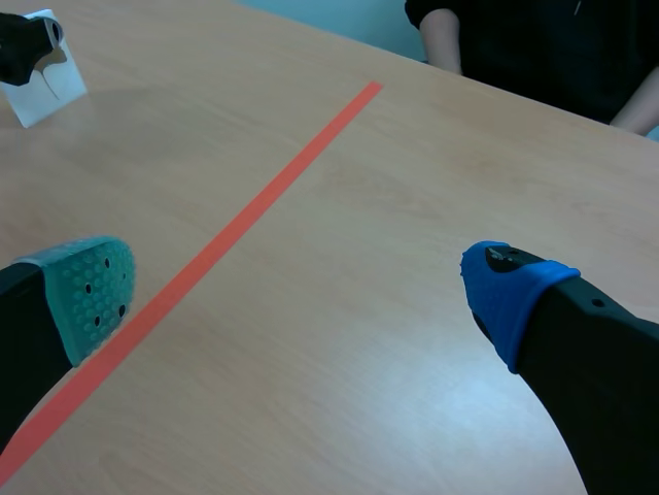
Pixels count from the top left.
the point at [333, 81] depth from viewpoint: 22 inches.
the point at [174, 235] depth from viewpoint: 15 inches.
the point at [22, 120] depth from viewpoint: 18 inches.
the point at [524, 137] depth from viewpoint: 20 inches.
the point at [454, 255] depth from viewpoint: 15 inches.
